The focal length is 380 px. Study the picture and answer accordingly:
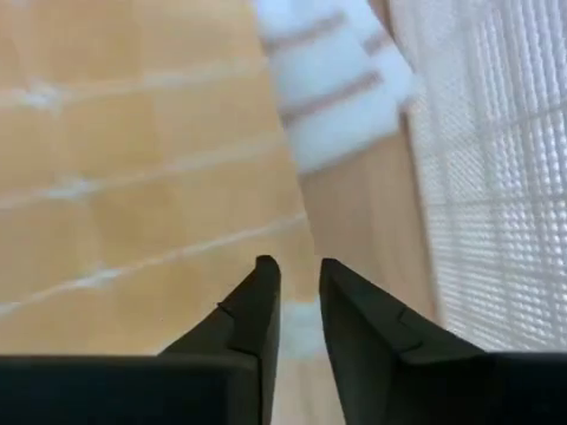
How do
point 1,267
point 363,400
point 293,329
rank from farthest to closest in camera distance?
point 293,329, point 1,267, point 363,400

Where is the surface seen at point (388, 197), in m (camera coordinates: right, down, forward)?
(0.052, -0.007, 0.194)

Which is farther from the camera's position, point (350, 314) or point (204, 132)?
point (204, 132)

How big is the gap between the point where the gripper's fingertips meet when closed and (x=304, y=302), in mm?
75

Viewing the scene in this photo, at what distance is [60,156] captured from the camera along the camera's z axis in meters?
0.15

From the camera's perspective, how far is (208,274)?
0.546ft

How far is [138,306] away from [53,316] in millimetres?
32

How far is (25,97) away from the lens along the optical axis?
0.480ft

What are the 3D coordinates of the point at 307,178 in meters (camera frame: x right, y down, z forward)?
(0.011, -0.016, 0.184)

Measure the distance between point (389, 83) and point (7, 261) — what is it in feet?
0.61

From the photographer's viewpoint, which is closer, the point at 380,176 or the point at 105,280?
the point at 105,280

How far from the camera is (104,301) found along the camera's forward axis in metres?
0.15

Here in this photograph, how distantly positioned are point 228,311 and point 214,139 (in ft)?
0.36

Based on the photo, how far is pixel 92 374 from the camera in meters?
0.04

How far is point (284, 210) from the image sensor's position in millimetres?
179

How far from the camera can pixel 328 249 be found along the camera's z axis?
186 mm

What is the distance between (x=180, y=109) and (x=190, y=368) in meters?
0.14

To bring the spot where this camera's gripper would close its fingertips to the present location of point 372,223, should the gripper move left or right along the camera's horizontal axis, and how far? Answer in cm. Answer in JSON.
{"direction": "right", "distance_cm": 3.6}

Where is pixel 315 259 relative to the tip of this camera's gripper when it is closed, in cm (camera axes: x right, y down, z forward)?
(0.7, 0.3, 7.4)

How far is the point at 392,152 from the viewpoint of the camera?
194mm

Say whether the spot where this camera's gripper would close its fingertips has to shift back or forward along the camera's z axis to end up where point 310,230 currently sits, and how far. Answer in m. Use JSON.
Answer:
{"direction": "forward", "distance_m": 0.074}

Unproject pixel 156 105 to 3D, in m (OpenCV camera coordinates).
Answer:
(-0.054, -0.045, 0.160)

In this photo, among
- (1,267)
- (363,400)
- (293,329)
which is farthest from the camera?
(293,329)

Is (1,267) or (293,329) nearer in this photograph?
(1,267)

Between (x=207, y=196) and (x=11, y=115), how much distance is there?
0.08m

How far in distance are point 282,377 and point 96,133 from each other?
0.443 ft

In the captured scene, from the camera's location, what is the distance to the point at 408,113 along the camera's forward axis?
0.612 feet
